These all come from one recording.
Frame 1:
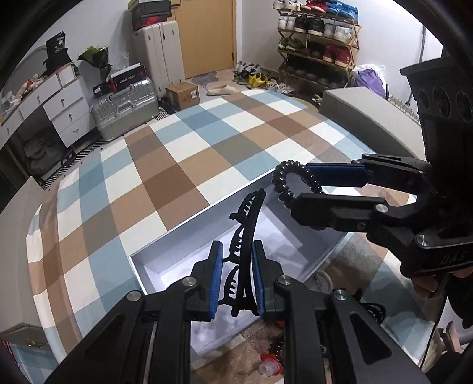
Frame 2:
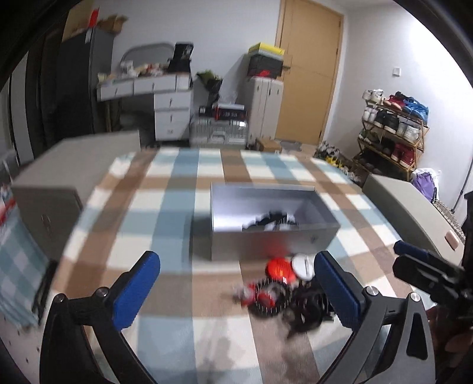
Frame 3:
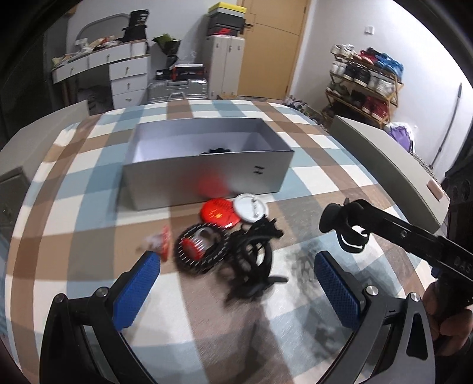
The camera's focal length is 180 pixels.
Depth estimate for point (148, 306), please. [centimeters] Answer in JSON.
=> {"value_cm": 12.0}
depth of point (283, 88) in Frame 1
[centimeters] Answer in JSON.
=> {"value_cm": 122.5}
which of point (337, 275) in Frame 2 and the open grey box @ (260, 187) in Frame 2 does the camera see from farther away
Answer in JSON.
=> {"value": "open grey box @ (260, 187) in Frame 2"}
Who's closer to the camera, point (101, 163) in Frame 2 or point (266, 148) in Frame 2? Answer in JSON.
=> {"value": "point (101, 163) in Frame 2"}
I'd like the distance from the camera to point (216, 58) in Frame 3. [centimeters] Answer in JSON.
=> {"value_cm": 116.5}
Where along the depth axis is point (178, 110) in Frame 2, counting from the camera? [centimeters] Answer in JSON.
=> {"value_cm": 142.5}
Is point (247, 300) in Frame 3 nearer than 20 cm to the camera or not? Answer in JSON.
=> {"value": true}
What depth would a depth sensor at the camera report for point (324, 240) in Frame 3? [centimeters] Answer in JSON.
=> {"value_cm": 19.4}
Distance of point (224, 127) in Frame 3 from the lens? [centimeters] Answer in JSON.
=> {"value_cm": 24.5}
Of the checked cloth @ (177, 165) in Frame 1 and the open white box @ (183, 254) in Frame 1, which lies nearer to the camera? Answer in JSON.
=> {"value": "open white box"}
